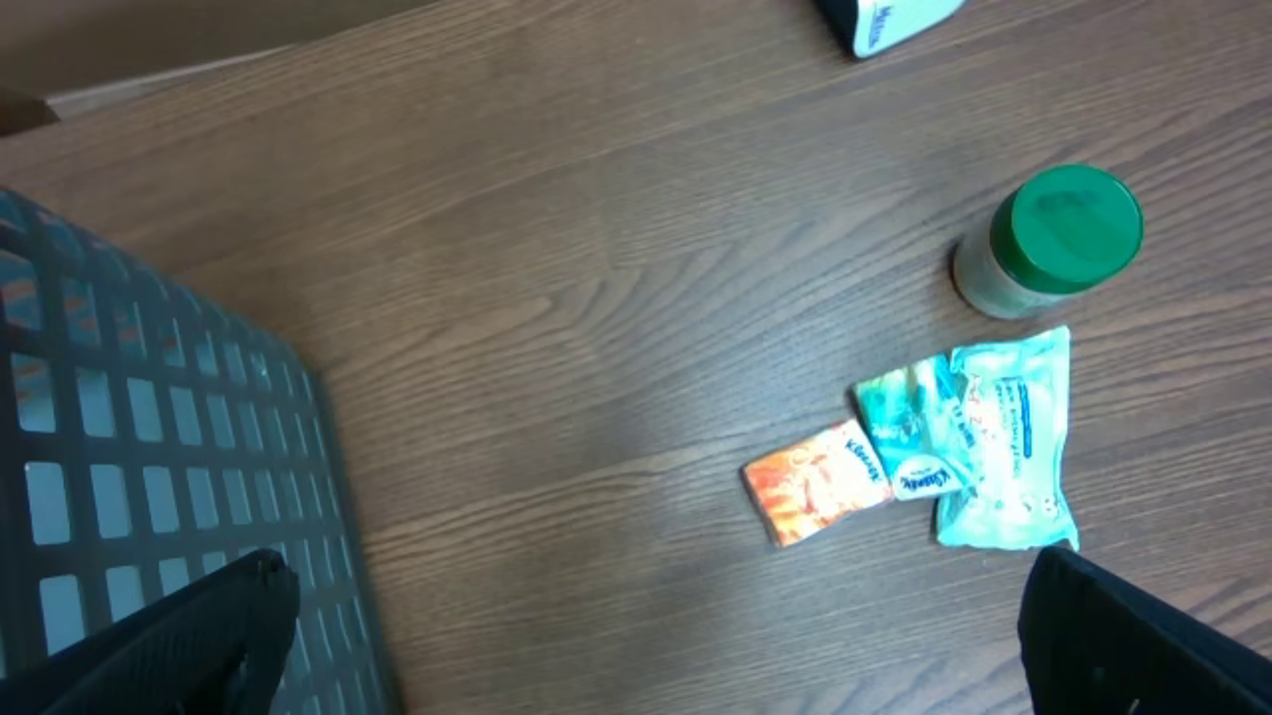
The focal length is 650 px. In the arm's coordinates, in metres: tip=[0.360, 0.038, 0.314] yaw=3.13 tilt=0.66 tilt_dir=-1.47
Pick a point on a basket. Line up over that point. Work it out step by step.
Basket: pixel (120, 497)
Spot straight below the gripper: (679, 512)
Offset right in the picture: about -0.189 m
Offset up in the picture: about 0.010 m
Picture right, in the arm's axes = (cos(yaw), sin(yaw)) = (cos(3.13), sin(3.13)) = (-1.000, 0.012)
Picture up, in the arm's axes = (-sin(yaw), cos(yaw)) = (-0.012, -1.000)
Move = offset right * picture right + offset up * picture up = -0.189 * (-1.000, 0.012) + 0.010 * (-0.012, -1.000) = (0.189, -0.012) m
New position = tip + move = (0.360, 0.038) + (0.189, -0.012) = (0.549, 0.026) m
Distance to move = sqrt(0.189^2 + (-0.012)^2) = 0.189 m
Lined up before moving (within 0.02 m)? 0.189 >= 0.02, so no
